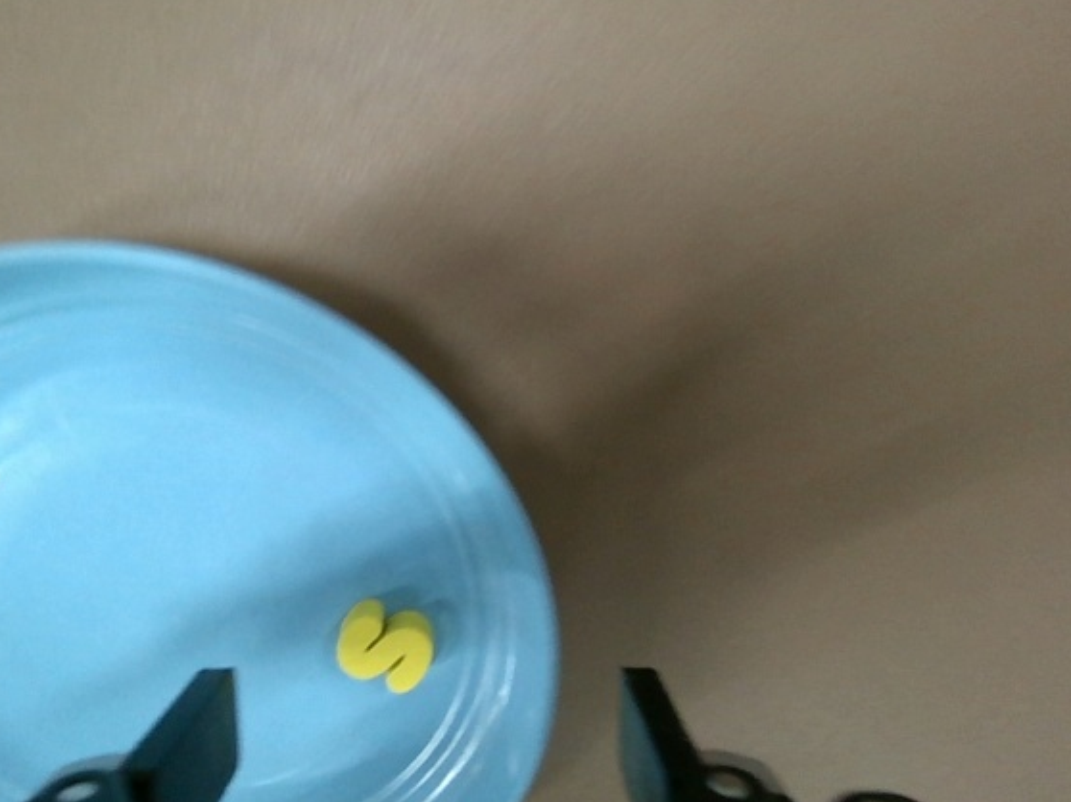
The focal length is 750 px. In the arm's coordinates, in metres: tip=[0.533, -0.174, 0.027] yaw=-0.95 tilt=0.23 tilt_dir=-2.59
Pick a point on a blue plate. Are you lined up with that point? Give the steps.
Blue plate: at (144, 469)
Spot straight below the gripper: (437, 623)
Offset right in the picture ≈ -0.070 m
Offset up in the picture ≈ 0.041 m
Picture right, in the arm's axes = (cos(yaw), sin(yaw)) = (cos(-0.95), sin(-0.95)) = (0.582, -0.813)
Picture up, in the arm's axes = (-sin(yaw), cos(yaw)) = (0.813, 0.582)
Move = offset right × picture right + offset up × picture up = -0.070 × (0.582, -0.813) + 0.041 × (0.813, 0.582) = (-0.007, 0.081) m
Target = tip + move = (0.533, -0.174) + (-0.007, 0.081) = (0.526, -0.093) m
Distance to move = √((-0.007)² + 0.081²) = 0.081 m
Lined up (within 0.02 m)? 0.081 ≥ 0.02, so no
